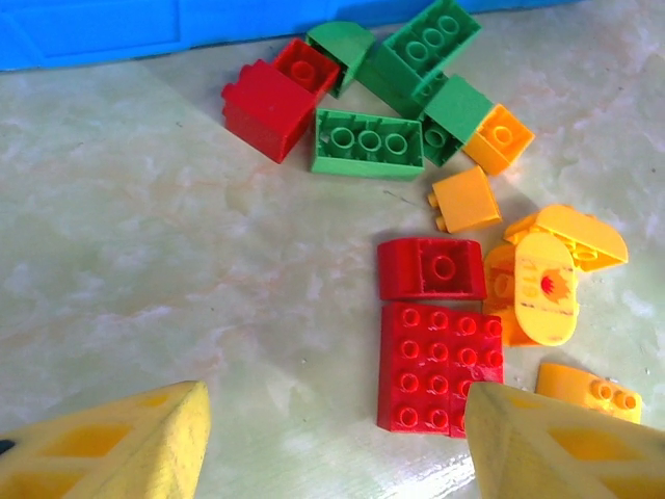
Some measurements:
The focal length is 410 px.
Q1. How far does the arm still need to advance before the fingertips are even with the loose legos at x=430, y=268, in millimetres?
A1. Roughly 120 millimetres

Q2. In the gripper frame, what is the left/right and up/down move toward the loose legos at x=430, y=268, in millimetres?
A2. Right: 50 millimetres, down: 44 millimetres

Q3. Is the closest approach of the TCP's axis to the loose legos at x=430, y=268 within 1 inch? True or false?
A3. False

